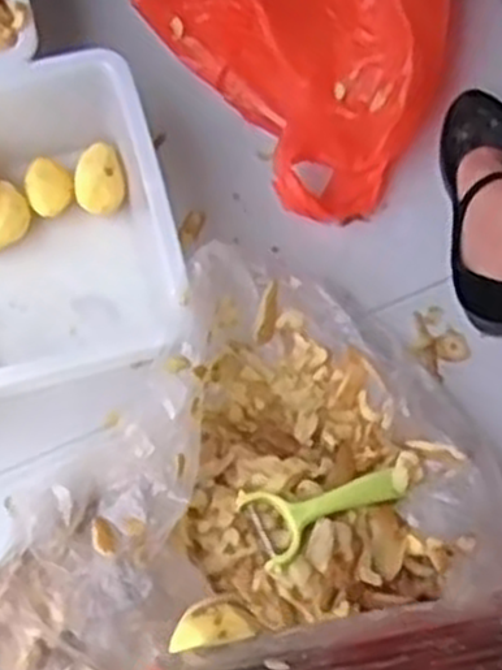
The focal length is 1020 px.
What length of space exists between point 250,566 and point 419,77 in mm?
434

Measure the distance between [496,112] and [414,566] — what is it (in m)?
0.409

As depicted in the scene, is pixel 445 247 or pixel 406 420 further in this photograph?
pixel 445 247

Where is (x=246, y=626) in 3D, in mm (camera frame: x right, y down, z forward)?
(-2, 118, 406)

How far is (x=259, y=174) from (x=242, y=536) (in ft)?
1.108

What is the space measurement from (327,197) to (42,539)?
15.68 inches

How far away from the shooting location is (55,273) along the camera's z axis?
35.86 inches

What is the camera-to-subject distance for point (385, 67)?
0.934 meters

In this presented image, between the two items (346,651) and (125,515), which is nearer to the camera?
(346,651)

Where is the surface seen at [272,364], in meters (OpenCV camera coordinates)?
(0.018, 0.026, 0.864)

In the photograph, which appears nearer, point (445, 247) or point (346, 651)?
point (346, 651)

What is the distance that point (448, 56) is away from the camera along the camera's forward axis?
36.36 inches

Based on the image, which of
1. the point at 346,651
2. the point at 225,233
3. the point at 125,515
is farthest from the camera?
the point at 225,233

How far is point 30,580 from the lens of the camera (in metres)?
0.734

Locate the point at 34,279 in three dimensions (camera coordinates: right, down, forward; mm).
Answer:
(-192, -49, 909)

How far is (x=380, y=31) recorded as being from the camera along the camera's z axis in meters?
0.953

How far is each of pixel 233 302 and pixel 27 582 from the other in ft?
0.915

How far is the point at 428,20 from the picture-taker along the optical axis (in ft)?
2.948

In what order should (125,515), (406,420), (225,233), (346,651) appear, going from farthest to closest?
(225,233) > (406,420) > (125,515) > (346,651)

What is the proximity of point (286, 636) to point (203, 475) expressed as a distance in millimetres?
430

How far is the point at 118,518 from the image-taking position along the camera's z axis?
75.4 centimetres

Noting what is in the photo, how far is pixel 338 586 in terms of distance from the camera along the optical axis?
2.544ft

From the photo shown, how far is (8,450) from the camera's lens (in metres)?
0.951
